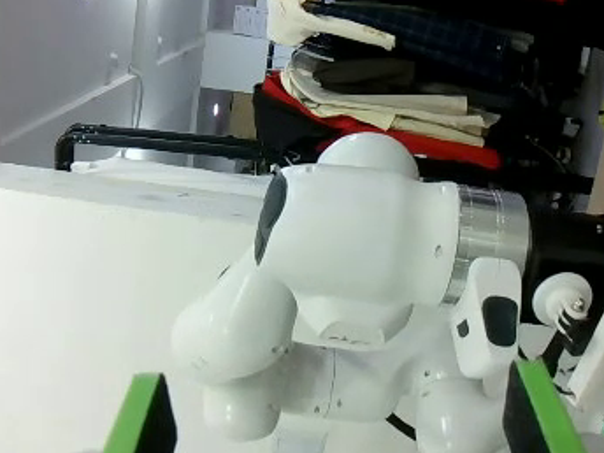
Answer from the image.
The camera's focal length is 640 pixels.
the surface at [236, 21] vs the surface at [153, 260] nearer camera: the surface at [153, 260]
the surface at [580, 74] distance from lens: 2.84 meters
distance from camera to the surface at [418, 86]: 1.95 meters
distance from camera to the surface at [397, 127]: 1.97 meters
farthest of the surface at [13, 362] and the surface at [564, 227]: the surface at [13, 362]
